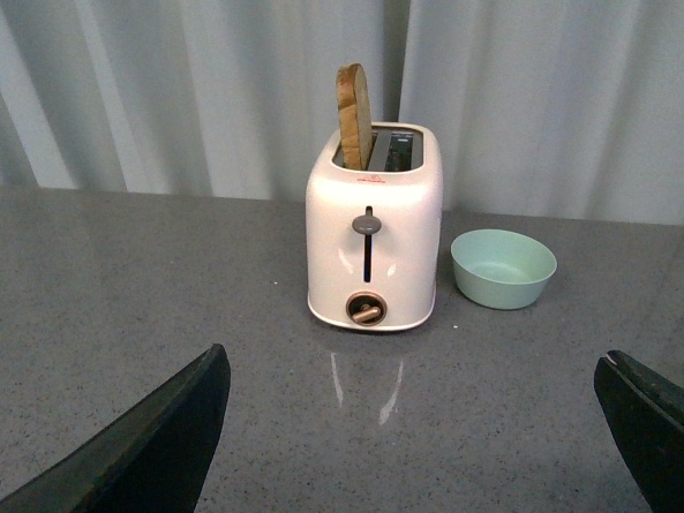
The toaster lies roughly 28.8 cm from the fingertips.
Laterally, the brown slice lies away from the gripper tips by 2.1 cm left.
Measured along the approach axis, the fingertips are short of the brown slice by 37.0 cm.
